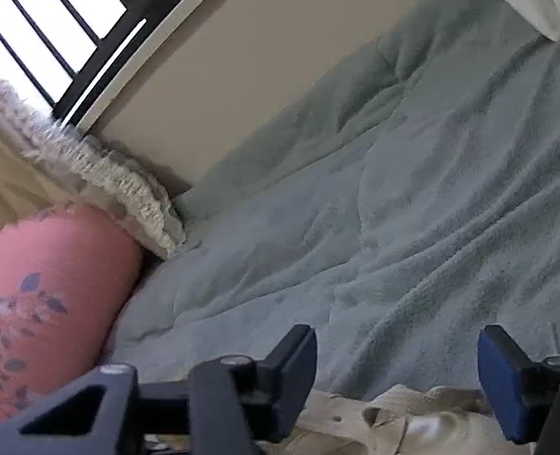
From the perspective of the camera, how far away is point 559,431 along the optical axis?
0.065 m

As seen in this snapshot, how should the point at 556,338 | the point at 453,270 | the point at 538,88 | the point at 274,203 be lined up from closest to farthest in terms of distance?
the point at 556,338 → the point at 453,270 → the point at 538,88 → the point at 274,203

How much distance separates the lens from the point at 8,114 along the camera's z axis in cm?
104.0

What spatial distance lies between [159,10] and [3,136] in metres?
0.433

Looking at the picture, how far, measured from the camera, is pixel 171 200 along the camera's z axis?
42.52 inches

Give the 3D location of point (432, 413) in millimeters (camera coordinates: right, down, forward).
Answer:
(59, 76, 207)

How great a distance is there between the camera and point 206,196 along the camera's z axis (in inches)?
39.85

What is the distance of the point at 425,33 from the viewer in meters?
0.664

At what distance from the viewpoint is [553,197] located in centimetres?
31.5

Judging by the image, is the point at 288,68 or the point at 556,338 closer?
the point at 556,338

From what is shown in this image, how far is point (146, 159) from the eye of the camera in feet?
3.589

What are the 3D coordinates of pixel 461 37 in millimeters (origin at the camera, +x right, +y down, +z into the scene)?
(220, -239, 626)

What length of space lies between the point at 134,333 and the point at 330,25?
56.7cm

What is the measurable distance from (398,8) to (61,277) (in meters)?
0.706

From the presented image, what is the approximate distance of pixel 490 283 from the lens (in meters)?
0.311

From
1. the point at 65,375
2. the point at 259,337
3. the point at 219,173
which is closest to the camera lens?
the point at 259,337

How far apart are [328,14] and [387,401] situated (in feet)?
2.158

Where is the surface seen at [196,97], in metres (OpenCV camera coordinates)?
(-0.154, -0.228, 0.950)

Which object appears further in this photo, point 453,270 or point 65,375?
point 65,375

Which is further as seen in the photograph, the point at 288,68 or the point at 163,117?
the point at 163,117

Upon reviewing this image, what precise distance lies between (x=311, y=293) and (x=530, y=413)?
0.429 metres

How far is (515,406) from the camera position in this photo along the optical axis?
0.298 feet

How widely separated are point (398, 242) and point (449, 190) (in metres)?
0.059
